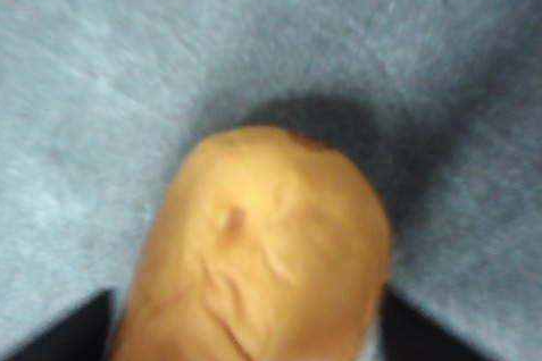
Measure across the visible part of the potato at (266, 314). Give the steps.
Actual span ≈ 4.2 cm
Opposite edges: (136, 274), (360, 343)
Span in pixels = √((360 - 136)² + (343 - 274)²) = 234 px
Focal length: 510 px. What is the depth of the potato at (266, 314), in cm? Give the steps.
Distance from the camera = focal length · actual span / span in pixels = 510 · 4.2 / 234 = 9.2 cm
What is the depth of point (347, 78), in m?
0.12
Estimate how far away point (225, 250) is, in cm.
8.6
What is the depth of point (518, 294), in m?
0.12
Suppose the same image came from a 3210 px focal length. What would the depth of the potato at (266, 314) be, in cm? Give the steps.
Distance from the camera = focal length · actual span / span in pixels = 3210 · 4.2 / 234 = 57.6 cm
